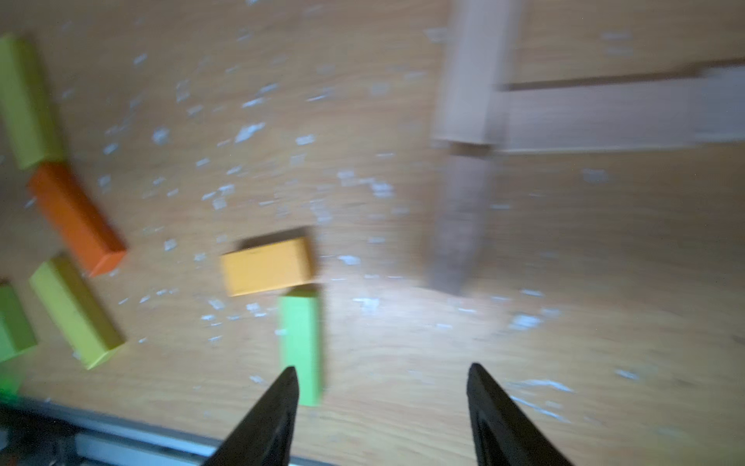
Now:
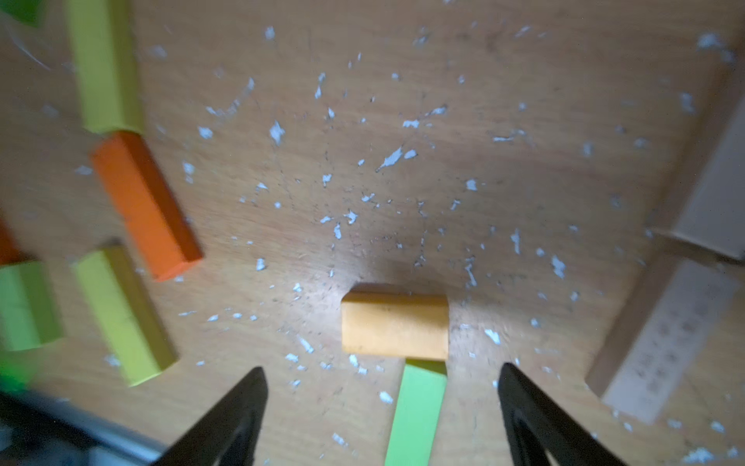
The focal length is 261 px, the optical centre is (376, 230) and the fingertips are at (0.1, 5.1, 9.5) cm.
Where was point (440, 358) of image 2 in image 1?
[303, 283]
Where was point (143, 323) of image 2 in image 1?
[90, 314]
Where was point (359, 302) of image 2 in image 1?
[234, 253]
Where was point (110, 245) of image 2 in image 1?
[57, 257]
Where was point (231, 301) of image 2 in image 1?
[154, 281]
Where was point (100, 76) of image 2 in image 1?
[22, 123]
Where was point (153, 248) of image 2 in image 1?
[83, 249]
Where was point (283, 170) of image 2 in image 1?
[170, 164]
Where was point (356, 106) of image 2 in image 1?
[209, 100]
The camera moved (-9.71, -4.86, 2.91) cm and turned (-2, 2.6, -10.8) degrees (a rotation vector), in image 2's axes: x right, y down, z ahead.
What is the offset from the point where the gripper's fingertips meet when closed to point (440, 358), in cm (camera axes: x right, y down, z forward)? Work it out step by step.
Same point in image 1: (303, 283)
Lens distortion: small
Without the rotation = (303, 283) rotated by (2, -2.6, 10.8) degrees = (283, 259)
Shift in x = 283 − 440 = -157 px
Pixels from centre = 283 − 376 = -93 px
Depth = (focal length × move right − pixels from centre × move ahead) / shift = (261 × (-9.71) − (-93) × 2.91) / (-157) = (-2534.31 − (-270.63)) / (-157) = -2263.68 / (-157) = 14.4 cm
Right of the camera ≈ 3.5 cm
Down from the camera ≈ 6.6 cm
Offset = (right, down, depth) − fingertips = (3.5, 6.6, 14.4) − (0.1, 5.1, 9.5) = (3.4, 1.5, 4.9) cm
Would closing now pinch that exact spot? no
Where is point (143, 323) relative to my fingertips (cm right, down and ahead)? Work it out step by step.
Same point in image 1: (90, 314)
Lens distortion: small
Without the rotation = (90, 314) rotated by (2, -2.6, 10.8) degrees = (54, 250)
Shift in x = 54 − 143 = -89 px
Pixels from centre = 54 − 376 = -322 px
Depth = (focal length × move right − pixels from centre × move ahead) / shift = (261 × (-9.71) − (-322) × 2.91) / (-89) = (-2534.31 − (-937.02)) / (-89) = -1597.29 / (-89) = 17.9 cm
Right of the camera ≈ -16.1 cm
Down from the camera ≈ 6.0 cm
Offset = (right, down, depth) − fingertips = (-16.1, 6.0, 17.9) − (0.1, 5.1, 9.5) = (-16.2, 0.9, 8.4) cm
Would closing now pinch that exact spot? no
